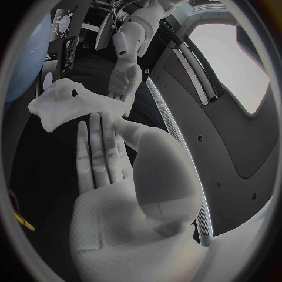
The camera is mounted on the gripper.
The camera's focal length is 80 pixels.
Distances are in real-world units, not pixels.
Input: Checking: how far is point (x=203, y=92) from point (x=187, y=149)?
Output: They're about 46.3 inches apart.
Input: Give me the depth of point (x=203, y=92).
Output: Somewhere near 11.9 inches.
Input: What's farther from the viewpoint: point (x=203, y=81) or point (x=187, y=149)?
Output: point (x=187, y=149)
